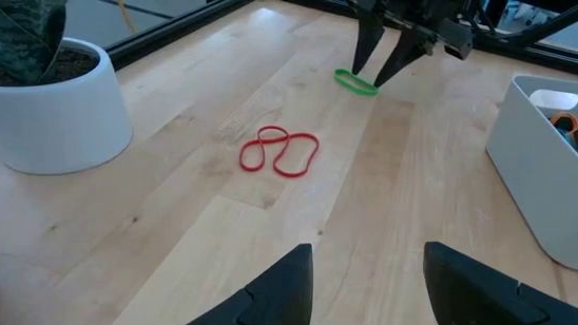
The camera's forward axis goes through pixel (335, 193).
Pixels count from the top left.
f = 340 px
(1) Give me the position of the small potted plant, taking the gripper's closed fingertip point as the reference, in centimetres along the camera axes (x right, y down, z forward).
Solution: (-21.0, -8.0, 12.5)
